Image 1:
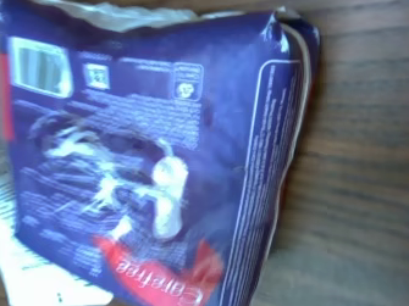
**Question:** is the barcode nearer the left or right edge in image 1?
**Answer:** left

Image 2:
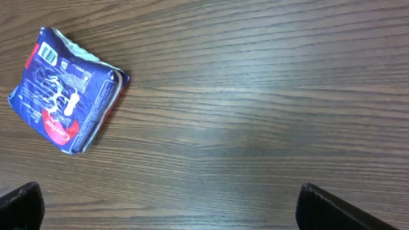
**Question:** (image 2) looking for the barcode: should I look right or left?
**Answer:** left

